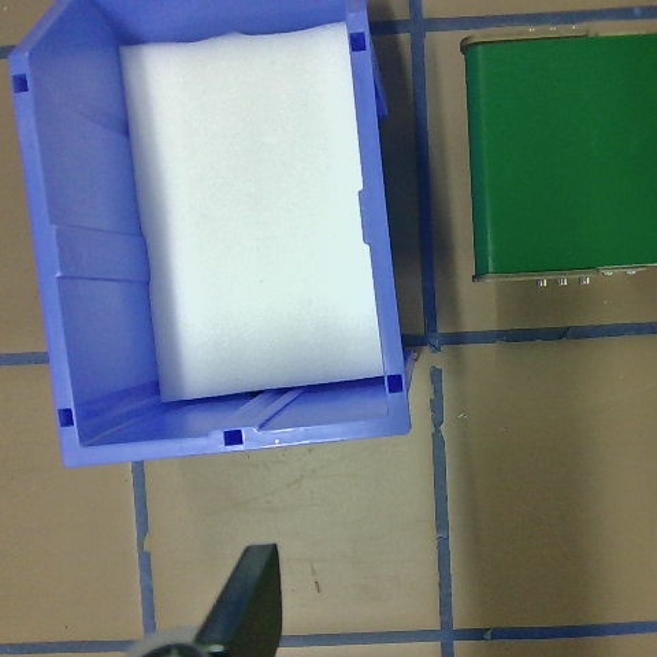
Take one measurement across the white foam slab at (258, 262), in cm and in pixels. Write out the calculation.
True size ≈ 25.1 cm
Edges: (233, 34), (273, 386)
Size in the image = √((273 − 233)² + (386 − 34)²) = 354 px
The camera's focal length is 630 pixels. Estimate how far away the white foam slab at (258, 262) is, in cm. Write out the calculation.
Depth = focal length × true size / size in the image = 630 × 25.1 / 354 = 44.7 cm
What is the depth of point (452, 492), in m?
0.499
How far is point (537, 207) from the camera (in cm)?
41.5
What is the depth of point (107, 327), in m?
0.402
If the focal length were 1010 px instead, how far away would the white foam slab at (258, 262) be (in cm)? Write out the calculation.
Depth = focal length × true size / size in the image = 1010 × 25.1 / 354 = 71.6 cm
